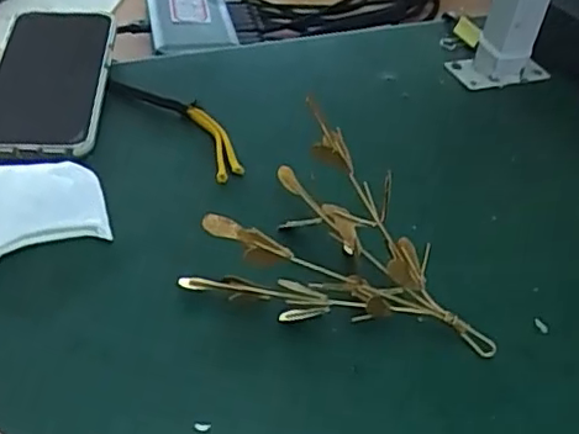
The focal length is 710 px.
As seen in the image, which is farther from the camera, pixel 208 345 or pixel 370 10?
pixel 370 10

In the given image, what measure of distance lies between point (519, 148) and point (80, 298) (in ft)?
1.075

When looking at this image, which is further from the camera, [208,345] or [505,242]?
[505,242]

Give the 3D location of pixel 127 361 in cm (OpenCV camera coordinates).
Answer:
(-8.6, 7.7, 37.7)

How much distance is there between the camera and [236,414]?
0.376 m

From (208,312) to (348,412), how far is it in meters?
0.093

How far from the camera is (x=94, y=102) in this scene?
0.490 m

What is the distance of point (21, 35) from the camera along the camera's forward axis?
1.748 feet

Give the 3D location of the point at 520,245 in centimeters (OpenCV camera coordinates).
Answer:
(14.3, 1.8, 44.7)

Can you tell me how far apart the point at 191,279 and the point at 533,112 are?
1.084 ft

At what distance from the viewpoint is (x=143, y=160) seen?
18.32 inches

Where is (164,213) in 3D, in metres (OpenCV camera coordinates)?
(-0.077, -0.002, 0.435)

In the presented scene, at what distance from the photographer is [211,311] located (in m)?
0.393

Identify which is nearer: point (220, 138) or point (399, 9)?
point (220, 138)

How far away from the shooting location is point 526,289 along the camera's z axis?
1.382 ft

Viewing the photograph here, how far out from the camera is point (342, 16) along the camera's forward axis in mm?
664

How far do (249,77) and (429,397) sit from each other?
299 mm

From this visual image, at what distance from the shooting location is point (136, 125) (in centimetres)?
49.6

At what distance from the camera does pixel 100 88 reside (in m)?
0.503

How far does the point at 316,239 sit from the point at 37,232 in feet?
0.535

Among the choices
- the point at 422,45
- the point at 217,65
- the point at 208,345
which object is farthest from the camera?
the point at 422,45

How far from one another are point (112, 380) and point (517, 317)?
22.8 centimetres

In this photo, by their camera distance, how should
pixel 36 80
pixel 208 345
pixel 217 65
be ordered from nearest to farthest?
pixel 208 345
pixel 36 80
pixel 217 65
